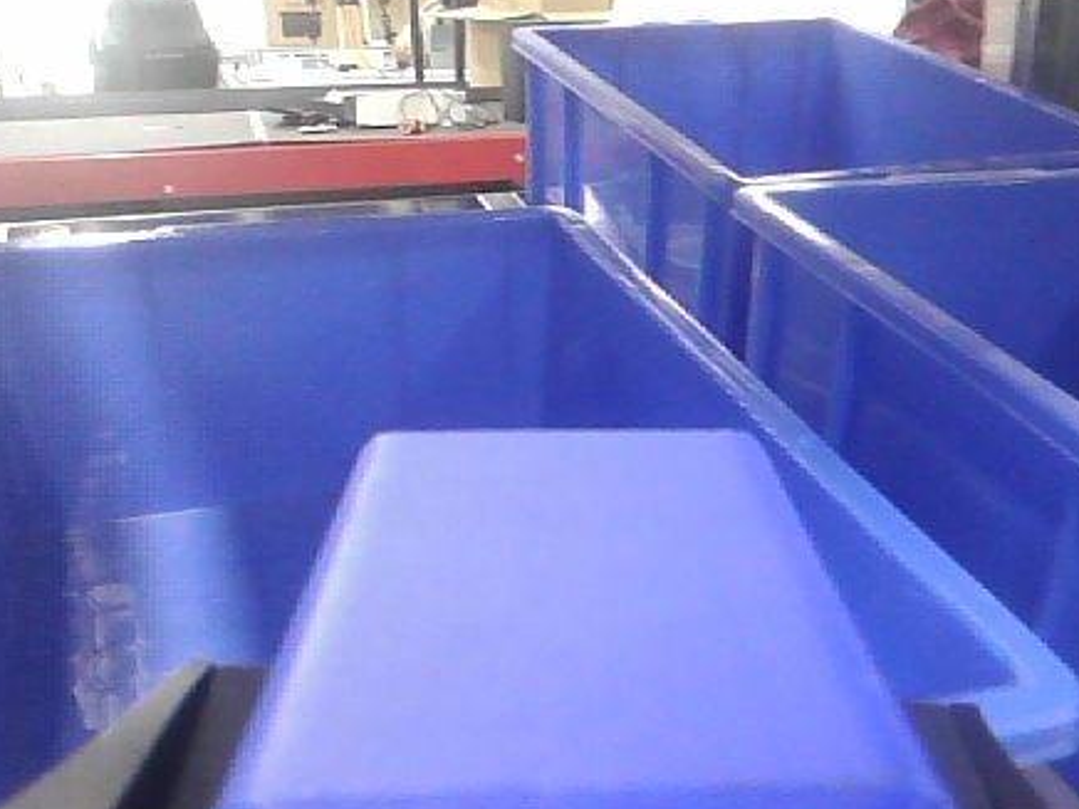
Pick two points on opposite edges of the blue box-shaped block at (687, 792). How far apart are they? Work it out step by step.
True size ≈ 4.2 cm
Opposite edges: (226, 792), (941, 792)
Size in pixels = 941 - 226 = 715 px
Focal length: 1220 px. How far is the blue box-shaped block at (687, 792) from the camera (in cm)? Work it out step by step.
Depth = focal length × true size / size in pixels = 1220 × 4.2 / 715 = 7.2 cm
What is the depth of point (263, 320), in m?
0.697
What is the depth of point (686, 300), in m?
0.878
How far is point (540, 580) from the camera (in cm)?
9.5
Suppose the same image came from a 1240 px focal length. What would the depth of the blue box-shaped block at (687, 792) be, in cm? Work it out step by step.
Depth = focal length × true size / size in pixels = 1240 × 4.2 / 715 = 7.3 cm
